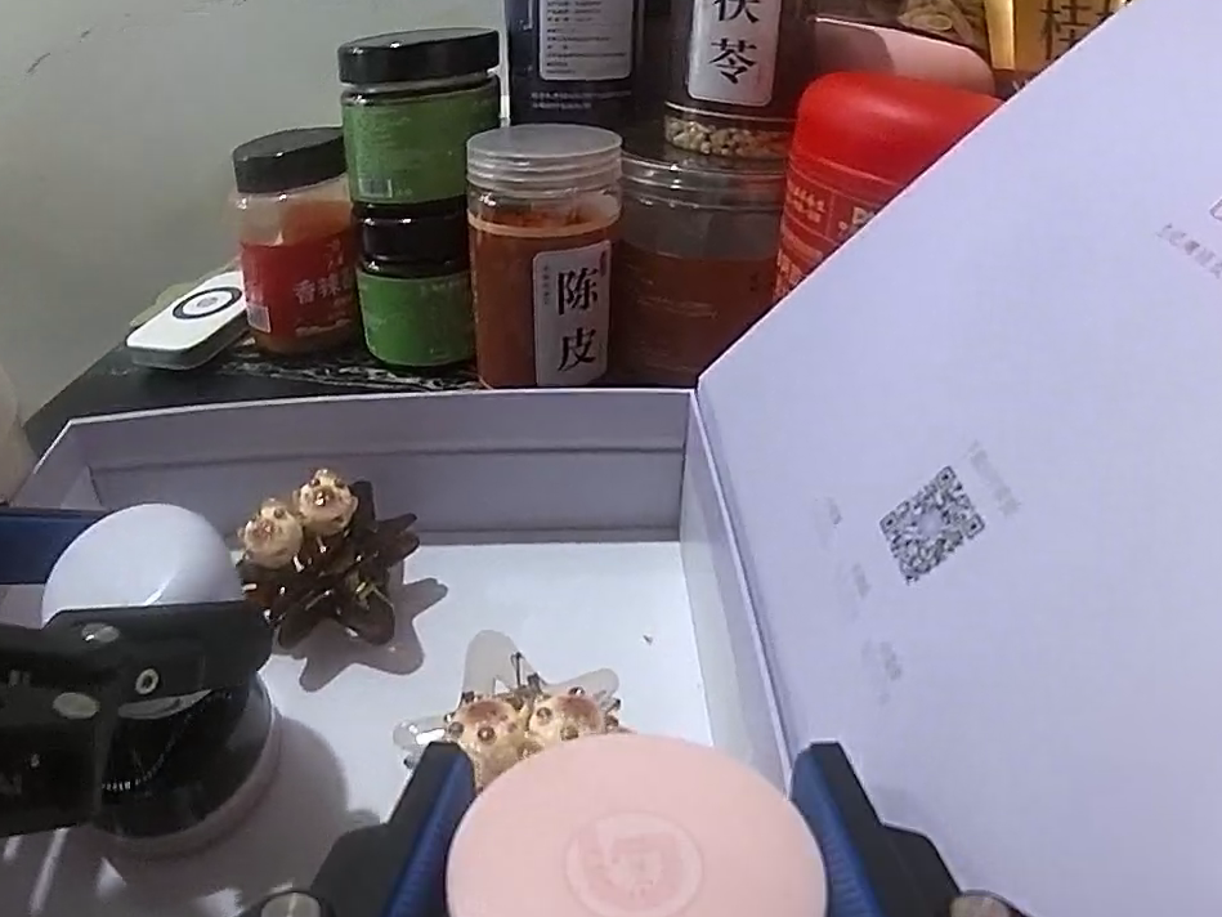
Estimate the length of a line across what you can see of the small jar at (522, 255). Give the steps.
Real span ≈ 5.3 cm
Endpoints: (471, 255), (611, 255)
Span in the image = 611 − 471 = 140 px
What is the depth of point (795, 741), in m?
0.147
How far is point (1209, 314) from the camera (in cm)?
10.9
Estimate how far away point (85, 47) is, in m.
0.405
